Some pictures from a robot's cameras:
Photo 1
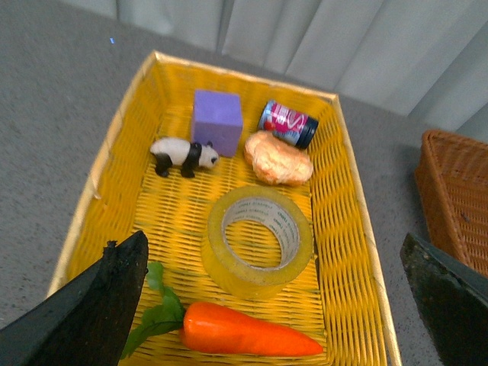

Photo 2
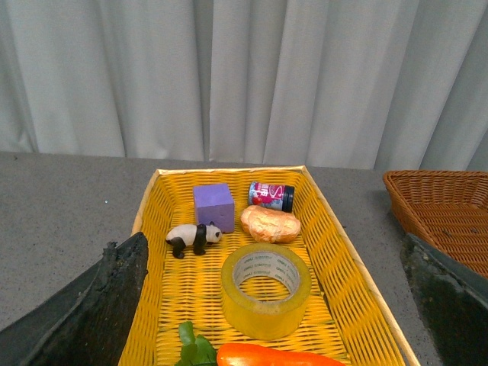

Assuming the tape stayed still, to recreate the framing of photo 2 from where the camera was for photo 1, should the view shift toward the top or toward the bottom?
toward the top
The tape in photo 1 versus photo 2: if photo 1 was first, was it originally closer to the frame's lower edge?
no
